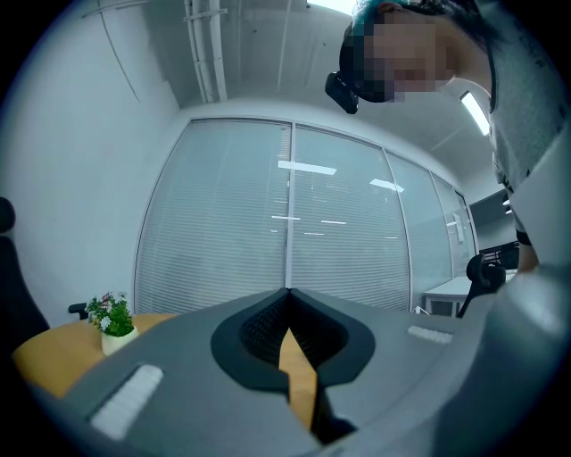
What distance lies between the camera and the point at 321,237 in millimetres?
859

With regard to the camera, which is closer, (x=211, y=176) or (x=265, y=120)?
(x=211, y=176)

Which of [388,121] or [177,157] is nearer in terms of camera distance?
[177,157]

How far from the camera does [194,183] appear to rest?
2.726ft

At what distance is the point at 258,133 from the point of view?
1.021 m

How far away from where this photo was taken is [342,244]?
0.868m

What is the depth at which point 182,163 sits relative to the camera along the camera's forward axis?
0.853m

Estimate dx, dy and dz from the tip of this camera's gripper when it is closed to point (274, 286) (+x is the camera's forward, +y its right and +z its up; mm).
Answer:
(639, -78, -300)

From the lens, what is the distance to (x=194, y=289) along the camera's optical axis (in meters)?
0.669

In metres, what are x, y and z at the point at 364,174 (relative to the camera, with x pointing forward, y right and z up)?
(1.061, 0.698, 0.468)

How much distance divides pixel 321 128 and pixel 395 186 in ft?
3.062

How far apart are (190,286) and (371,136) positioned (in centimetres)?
221.1

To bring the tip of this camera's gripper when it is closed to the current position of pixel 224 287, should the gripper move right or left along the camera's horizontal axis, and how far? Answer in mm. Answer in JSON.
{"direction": "left", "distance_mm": 367}

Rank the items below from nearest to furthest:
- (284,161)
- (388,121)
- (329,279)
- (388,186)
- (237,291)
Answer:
(237,291) → (329,279) → (284,161) → (388,186) → (388,121)

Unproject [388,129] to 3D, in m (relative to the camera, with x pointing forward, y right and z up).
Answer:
(1.396, 1.460, 1.388)

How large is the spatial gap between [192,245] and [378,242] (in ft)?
4.278

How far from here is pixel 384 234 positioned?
94.0 centimetres

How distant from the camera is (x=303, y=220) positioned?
0.872 meters

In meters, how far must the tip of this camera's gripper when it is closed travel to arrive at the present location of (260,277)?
0.703

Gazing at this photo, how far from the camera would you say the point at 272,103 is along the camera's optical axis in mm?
1153

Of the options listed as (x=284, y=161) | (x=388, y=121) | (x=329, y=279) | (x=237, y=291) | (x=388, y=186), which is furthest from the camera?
(x=388, y=121)

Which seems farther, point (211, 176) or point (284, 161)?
point (284, 161)

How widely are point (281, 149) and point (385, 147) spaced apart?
1264mm

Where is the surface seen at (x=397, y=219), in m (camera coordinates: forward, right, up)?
(1.002, 0.992, 0.069)

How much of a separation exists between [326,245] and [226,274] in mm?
647

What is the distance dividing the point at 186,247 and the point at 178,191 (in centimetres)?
41.9

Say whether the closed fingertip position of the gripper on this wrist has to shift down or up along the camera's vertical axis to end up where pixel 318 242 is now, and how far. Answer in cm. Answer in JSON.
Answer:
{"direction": "down", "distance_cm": 4.6}
